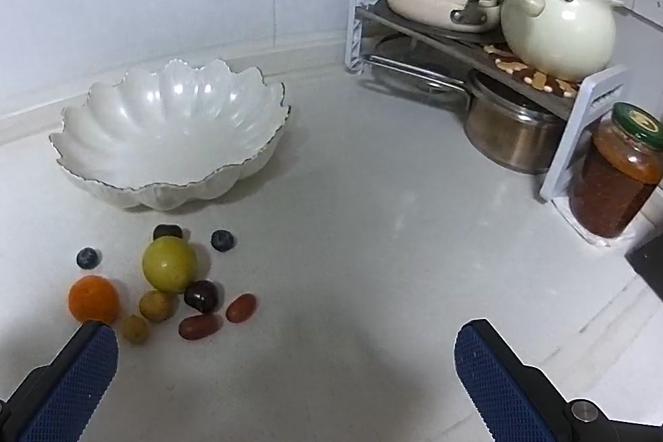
If I'm looking through this camera, how far away is the jar? Measure in mm.
330 millimetres

is the yellow-green fruit at column 170, row 265 thinner than 110 millimetres across
yes

Find which of the yellow-green fruit at column 170, row 265 and the scalloped white bowl lies farther from the camera.
the scalloped white bowl

